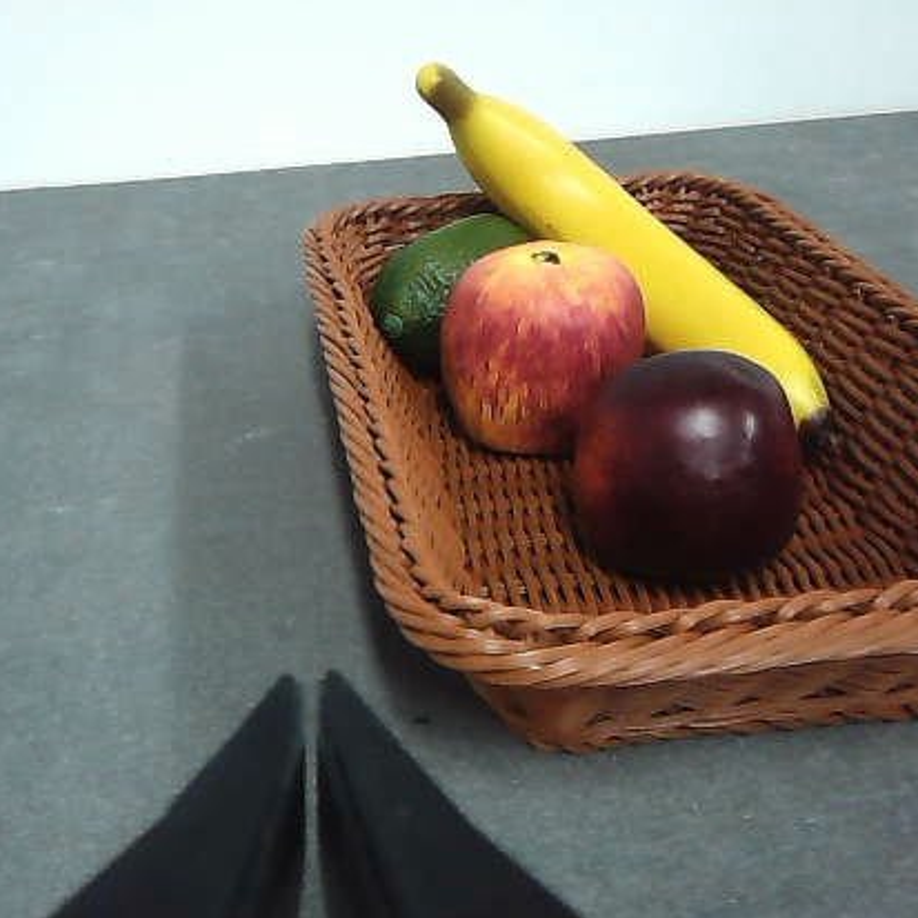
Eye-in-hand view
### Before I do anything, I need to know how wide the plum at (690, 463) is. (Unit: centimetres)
about 6.2 cm

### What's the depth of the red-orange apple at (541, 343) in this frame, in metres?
about 0.323 m

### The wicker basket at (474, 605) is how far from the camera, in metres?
about 0.216 m

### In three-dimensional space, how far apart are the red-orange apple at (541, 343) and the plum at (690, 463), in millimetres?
about 76 mm

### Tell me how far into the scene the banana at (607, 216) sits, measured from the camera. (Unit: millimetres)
about 387 mm

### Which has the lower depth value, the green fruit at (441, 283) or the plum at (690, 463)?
the plum

